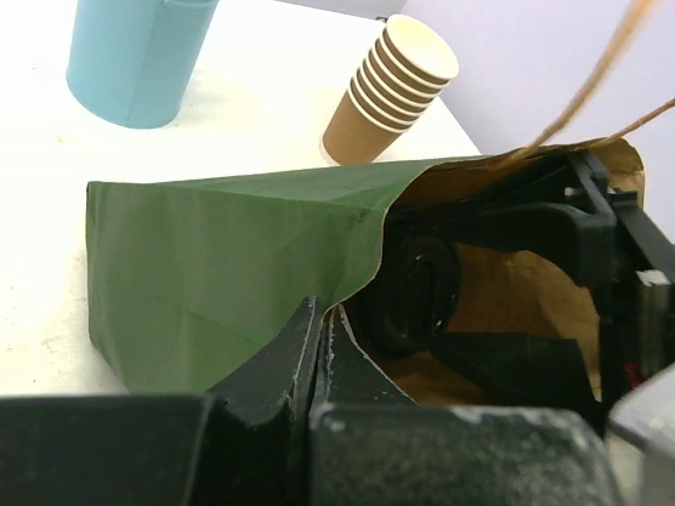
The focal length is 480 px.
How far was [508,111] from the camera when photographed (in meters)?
0.811

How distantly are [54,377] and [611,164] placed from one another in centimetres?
34.9

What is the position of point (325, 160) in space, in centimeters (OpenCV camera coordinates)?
(-1.4, -11.0, 57.4)

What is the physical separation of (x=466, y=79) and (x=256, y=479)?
90.3 centimetres

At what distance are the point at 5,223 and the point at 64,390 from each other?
13.3 cm

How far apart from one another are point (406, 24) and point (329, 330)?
1.491ft

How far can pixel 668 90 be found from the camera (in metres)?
0.644

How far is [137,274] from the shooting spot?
0.790ft

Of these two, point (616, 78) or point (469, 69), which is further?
point (469, 69)

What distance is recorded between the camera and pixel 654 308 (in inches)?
5.71

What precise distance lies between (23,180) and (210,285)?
27.6 centimetres

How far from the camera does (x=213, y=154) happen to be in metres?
0.486

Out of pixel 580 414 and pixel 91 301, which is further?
pixel 91 301

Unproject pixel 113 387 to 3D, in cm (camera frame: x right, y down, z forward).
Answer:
(-15.3, 9.2, 32.3)

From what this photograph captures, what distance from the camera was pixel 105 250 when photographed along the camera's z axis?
27.6 centimetres

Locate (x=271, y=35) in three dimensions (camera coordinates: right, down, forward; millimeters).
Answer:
(-92, -302, 663)

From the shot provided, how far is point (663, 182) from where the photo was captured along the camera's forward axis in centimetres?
66.9

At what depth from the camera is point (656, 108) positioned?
25.92 inches

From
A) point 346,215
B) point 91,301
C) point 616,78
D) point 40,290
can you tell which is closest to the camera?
point 346,215

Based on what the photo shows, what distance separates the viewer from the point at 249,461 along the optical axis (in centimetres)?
4.7

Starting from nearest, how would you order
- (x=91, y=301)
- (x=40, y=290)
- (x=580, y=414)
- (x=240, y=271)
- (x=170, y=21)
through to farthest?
(x=240, y=271) → (x=580, y=414) → (x=91, y=301) → (x=40, y=290) → (x=170, y=21)

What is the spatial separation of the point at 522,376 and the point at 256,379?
181 mm

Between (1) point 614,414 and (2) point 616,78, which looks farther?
(2) point 616,78
